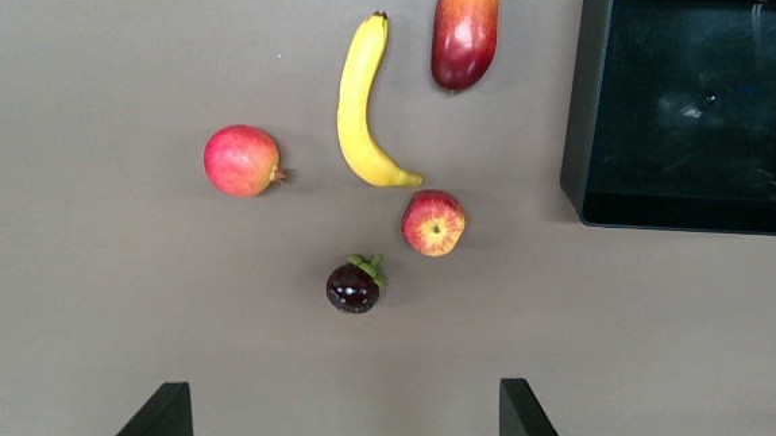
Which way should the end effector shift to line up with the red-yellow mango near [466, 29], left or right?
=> Right.
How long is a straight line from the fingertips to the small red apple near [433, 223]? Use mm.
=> 388 millimetres.
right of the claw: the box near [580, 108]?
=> Yes.
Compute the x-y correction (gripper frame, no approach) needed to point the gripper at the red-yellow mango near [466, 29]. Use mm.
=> 91 millimetres right / 191 millimetres up.
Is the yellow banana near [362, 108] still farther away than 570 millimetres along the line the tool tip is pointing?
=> No.
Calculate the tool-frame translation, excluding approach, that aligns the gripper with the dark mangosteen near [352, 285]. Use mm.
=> 23 millimetres left / 73 millimetres down.
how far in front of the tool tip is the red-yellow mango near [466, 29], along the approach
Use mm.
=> 356 millimetres.
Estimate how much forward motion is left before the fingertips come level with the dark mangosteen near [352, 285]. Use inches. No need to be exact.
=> 16 inches.
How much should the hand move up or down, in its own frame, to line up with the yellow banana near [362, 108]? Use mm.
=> 118 millimetres up.
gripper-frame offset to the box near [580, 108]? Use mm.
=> 208 millimetres right / 116 millimetres up / 367 millimetres forward.
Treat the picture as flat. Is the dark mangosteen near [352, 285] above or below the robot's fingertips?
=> Above.
